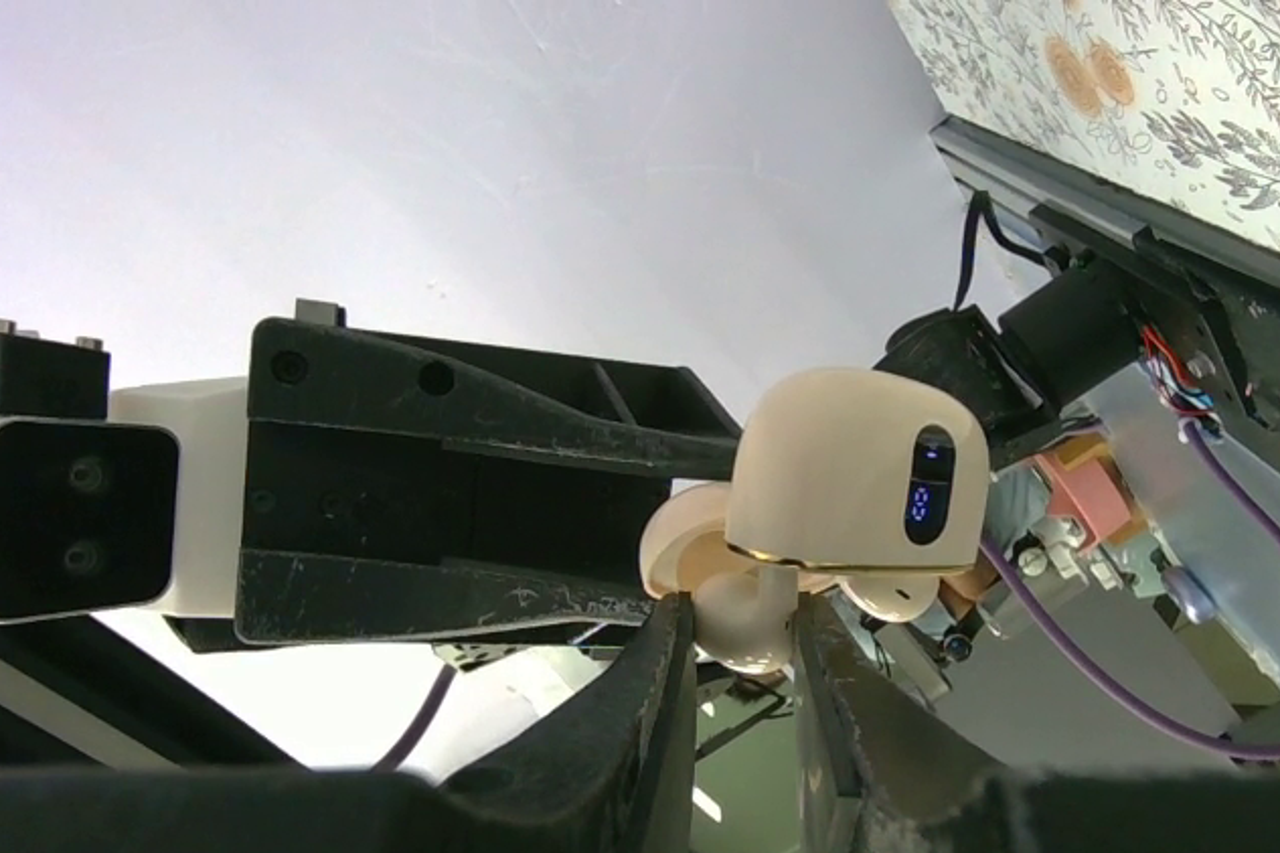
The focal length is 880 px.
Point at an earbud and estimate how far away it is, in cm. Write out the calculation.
Pixel: (752, 604)
Edge pixels: (745, 570), (745, 673)
Apparent size = 673 - 570 = 103 px
True size ≈ 1.6 cm
Distance = focal length × true size / apparent size = 880 × 1.6 / 103 = 13.7 cm
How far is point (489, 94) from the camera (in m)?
0.668
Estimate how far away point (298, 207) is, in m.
0.691
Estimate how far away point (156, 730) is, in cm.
197.0
